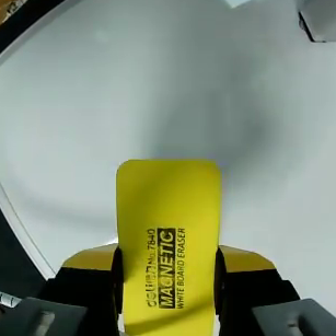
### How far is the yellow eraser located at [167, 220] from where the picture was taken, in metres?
Approx. 0.09 metres.

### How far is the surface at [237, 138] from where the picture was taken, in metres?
Approx. 0.18 metres.

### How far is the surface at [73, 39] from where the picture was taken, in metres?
Approx. 0.18 metres.

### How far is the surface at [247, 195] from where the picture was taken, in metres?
Approx. 0.18 metres.

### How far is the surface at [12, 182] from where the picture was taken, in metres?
Approx. 0.19 metres.

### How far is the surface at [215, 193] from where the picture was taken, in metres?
Approx. 0.10 metres.

